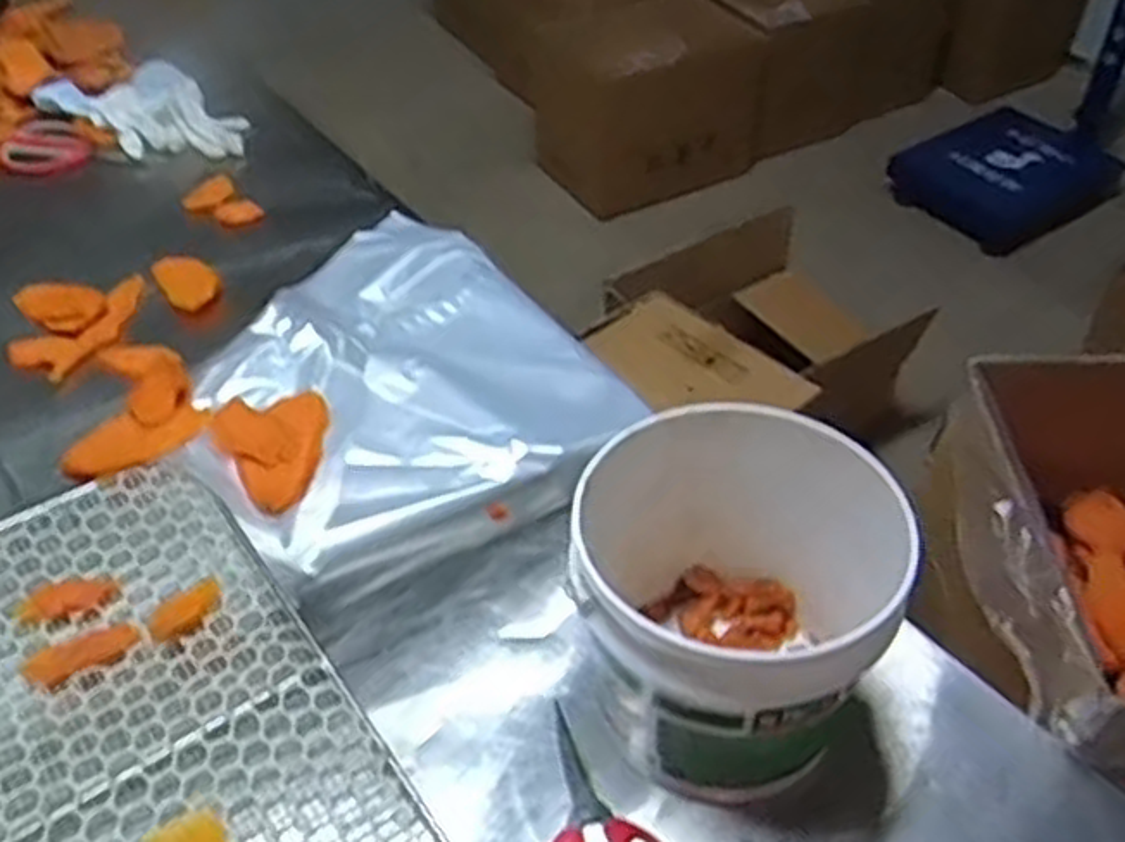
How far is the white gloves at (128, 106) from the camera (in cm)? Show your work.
Edges: (31, 93), (249, 128)
True size ≈ 26.4 cm
Size in pixels = √((249 - 31)² + (128 - 93)²) = 221 px
Focal length ≈ 1050 px
Depth = focal length × true size / size in pixels = 1050 × 26.4 / 221 = 125.4 cm
